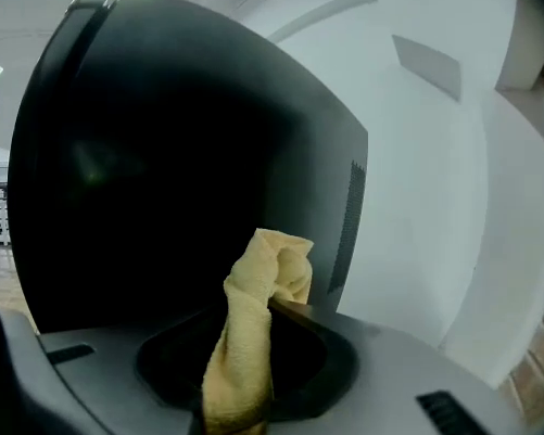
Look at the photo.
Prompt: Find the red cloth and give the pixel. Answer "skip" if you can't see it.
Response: skip

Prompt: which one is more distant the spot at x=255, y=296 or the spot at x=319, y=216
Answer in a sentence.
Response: Of the spot at x=255, y=296 and the spot at x=319, y=216, the one sitting further away is the spot at x=319, y=216.

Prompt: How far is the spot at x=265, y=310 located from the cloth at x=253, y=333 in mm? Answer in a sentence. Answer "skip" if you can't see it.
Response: A straight line from the spot at x=265, y=310 to the cloth at x=253, y=333 would be 15 mm long.

